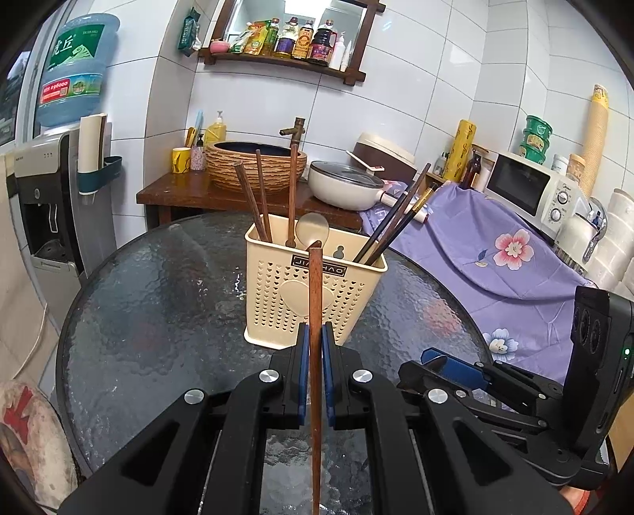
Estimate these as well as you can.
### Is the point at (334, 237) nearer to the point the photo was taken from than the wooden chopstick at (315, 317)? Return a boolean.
False

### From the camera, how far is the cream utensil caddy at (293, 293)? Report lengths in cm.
25.3 cm.

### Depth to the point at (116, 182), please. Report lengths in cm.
63.0 cm.

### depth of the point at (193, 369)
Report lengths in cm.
24.9 cm.

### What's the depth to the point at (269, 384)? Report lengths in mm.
76 mm.

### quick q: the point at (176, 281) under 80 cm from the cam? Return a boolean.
True

